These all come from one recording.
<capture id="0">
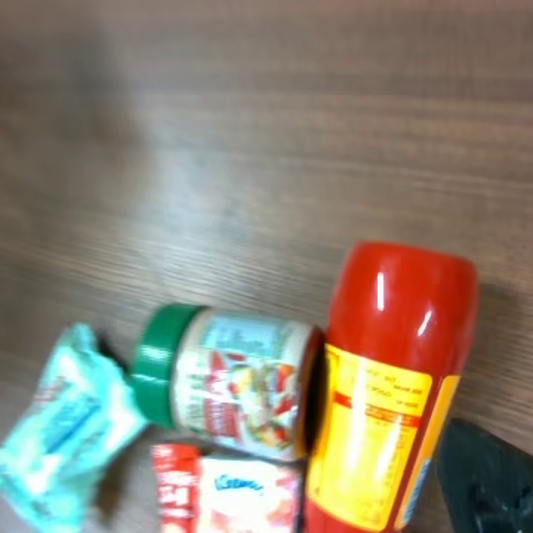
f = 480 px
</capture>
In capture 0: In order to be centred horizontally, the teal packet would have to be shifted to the right.
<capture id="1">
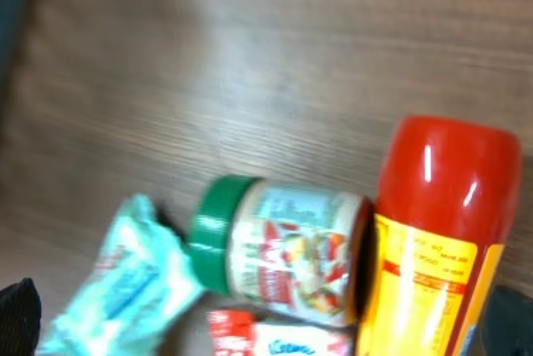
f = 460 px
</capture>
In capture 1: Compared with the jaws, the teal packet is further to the left in the image.
